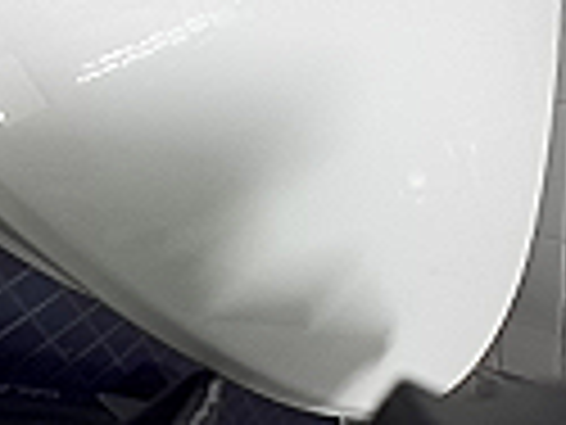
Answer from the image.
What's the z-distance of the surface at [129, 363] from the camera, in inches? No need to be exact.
about 26 in
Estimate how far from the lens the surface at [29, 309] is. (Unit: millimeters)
about 541 mm
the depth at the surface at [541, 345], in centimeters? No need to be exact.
about 60 cm
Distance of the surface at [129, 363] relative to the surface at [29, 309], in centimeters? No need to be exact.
about 19 cm
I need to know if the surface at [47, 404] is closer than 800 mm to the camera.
yes
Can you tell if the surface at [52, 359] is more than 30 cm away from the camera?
yes
